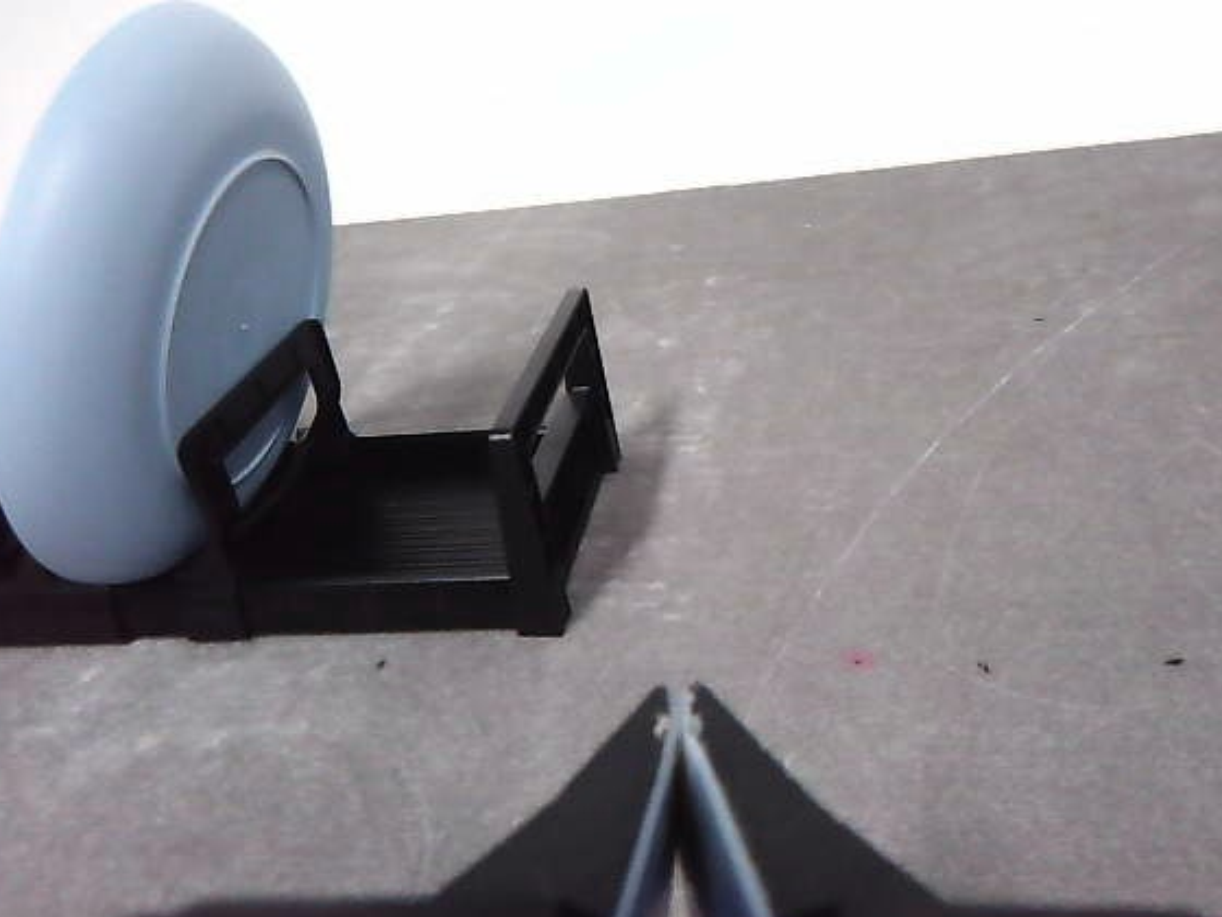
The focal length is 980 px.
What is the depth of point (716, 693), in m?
0.302
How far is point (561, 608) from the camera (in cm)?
33.7
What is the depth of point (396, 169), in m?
0.785
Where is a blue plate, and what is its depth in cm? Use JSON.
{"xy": [166, 239], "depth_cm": 28.0}
